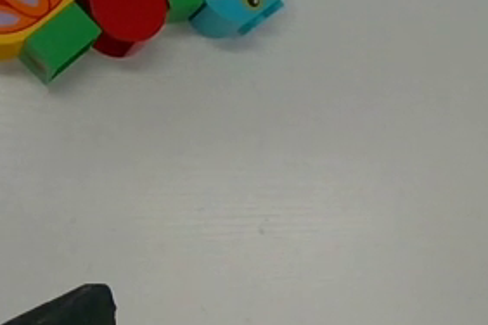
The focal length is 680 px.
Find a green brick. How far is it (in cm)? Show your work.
Location: (56, 45)
Edge pixels: (31, 70), (86, 15)
Apparent span = √((86 - 31)² + (70 - 15)²) = 78 px
Physical span ≈ 3.8 cm
Depth = focal length × physical span / apparent span = 680 × 3.8 / 78 = 33.1 cm
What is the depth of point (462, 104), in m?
0.488
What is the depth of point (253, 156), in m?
0.402
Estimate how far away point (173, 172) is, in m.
0.377
